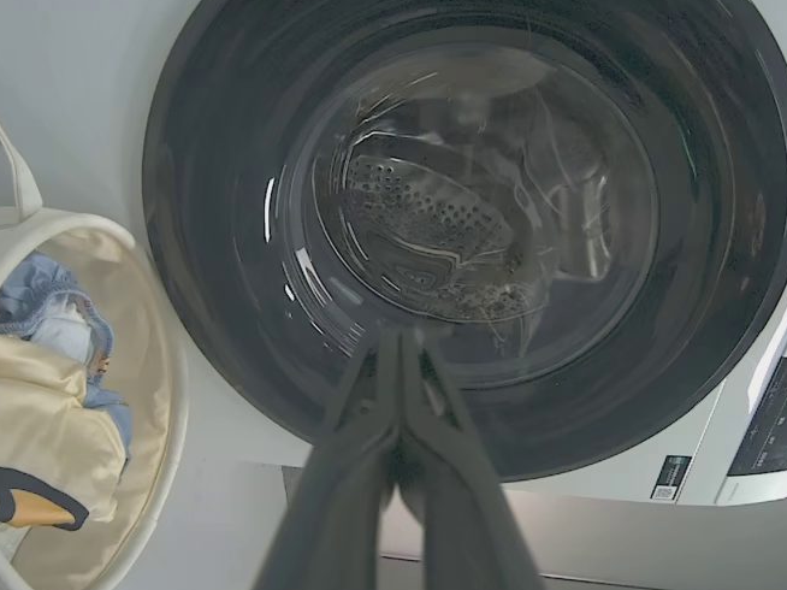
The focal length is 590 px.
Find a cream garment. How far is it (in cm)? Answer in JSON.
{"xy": [40, 442], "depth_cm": 39.6}
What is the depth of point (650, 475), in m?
0.59
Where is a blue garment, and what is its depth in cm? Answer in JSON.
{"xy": [40, 288], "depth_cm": 43.4}
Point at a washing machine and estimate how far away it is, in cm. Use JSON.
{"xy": [558, 107], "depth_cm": 43.3}
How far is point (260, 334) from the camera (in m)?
0.51
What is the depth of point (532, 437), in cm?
54.3
